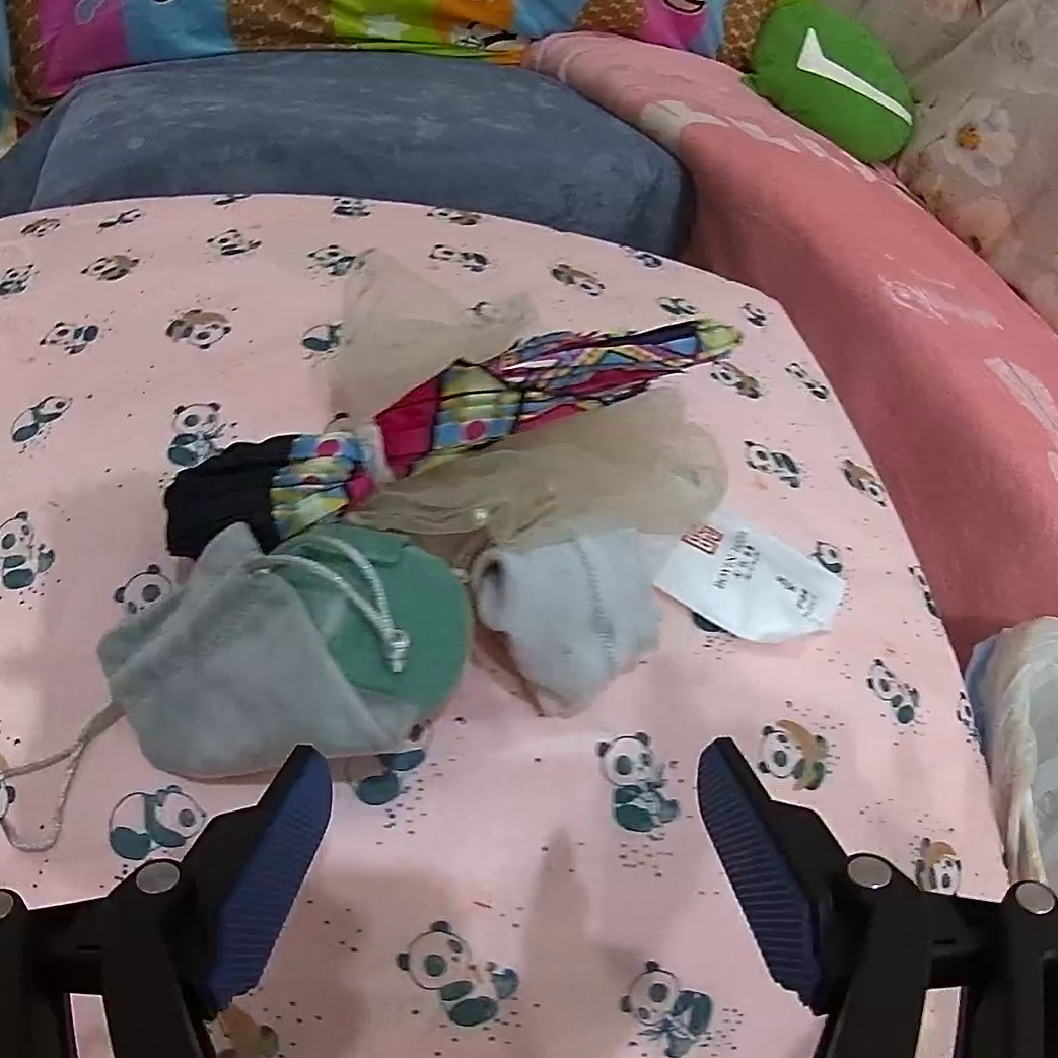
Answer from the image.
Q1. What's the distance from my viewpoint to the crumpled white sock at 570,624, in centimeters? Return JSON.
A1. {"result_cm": 19.2}

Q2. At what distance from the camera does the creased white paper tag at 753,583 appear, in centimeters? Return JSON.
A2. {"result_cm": 25.0}

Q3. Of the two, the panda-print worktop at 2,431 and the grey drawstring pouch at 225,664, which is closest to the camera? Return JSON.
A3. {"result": "grey drawstring pouch"}

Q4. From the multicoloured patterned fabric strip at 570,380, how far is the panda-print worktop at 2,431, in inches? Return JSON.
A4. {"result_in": 10.0}

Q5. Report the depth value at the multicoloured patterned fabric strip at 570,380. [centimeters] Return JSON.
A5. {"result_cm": 20.2}

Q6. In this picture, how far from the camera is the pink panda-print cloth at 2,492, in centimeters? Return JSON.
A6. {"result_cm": 19.6}

